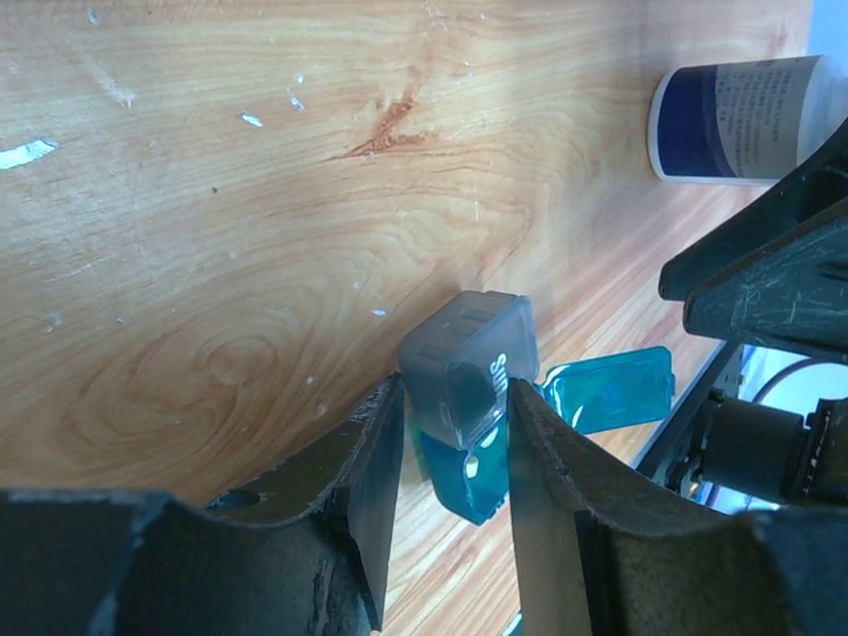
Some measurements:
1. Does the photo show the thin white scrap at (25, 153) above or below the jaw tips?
above
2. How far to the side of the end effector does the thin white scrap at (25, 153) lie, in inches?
2.4 in left
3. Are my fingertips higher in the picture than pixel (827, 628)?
yes
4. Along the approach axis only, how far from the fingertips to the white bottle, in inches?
roughly 4.9 in
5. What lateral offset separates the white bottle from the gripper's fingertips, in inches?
4.5 in right
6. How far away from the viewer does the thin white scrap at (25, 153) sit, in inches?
roughly 3.2 in
